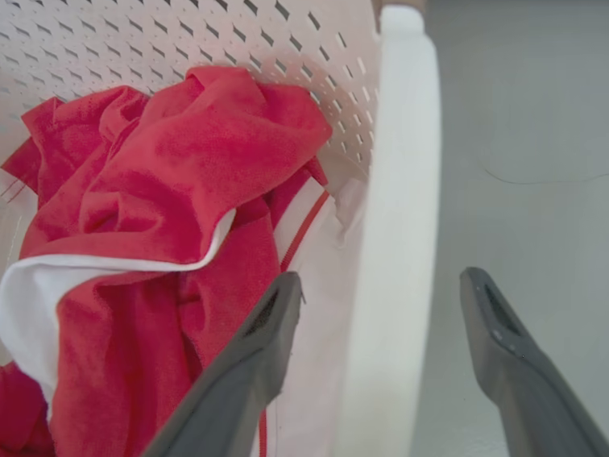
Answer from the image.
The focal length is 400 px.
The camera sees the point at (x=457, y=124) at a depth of 195 mm.
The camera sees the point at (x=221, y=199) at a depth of 130 mm.
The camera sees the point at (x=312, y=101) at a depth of 155 mm.
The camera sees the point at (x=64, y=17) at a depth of 172 mm.
